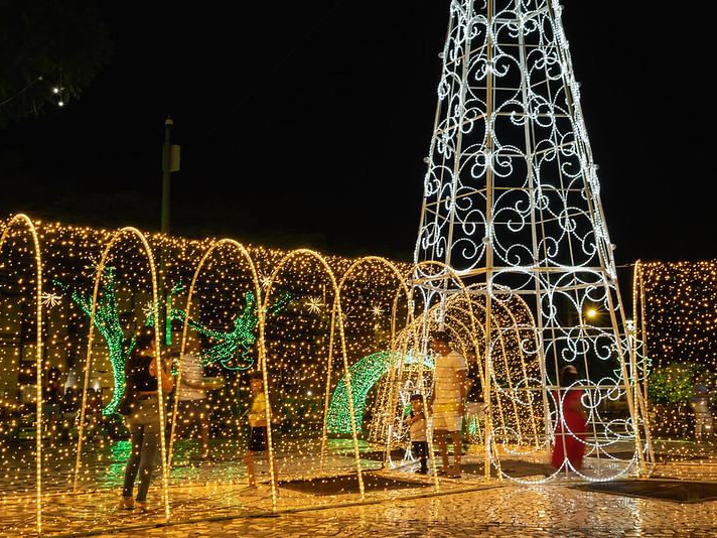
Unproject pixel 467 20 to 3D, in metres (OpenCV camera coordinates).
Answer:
(1.38, -3.13, 10.22)

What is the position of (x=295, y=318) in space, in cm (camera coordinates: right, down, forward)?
(-152, 120, 1961)

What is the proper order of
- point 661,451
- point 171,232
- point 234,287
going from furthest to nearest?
point 171,232
point 234,287
point 661,451

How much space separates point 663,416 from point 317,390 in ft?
29.1

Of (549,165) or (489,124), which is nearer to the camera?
(489,124)

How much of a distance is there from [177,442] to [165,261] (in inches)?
235

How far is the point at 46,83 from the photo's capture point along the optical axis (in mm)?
11510

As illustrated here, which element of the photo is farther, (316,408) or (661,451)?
(316,408)

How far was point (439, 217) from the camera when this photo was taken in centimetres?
1039

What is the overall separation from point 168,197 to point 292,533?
6.76 metres

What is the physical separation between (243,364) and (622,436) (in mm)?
10812

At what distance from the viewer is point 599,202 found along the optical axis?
9.79m

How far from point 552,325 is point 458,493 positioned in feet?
11.5

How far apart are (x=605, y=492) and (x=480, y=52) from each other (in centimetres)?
547

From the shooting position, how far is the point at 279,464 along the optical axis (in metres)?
11.1

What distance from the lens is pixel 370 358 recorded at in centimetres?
1487

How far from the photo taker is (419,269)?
10.7 metres

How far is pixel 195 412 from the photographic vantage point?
10.6 m

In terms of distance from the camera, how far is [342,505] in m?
7.29

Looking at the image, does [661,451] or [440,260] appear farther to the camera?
[661,451]

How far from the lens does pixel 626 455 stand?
1243 cm

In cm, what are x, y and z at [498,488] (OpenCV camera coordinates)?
(146, 227, 842)

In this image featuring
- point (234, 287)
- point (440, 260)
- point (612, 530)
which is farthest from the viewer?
point (234, 287)
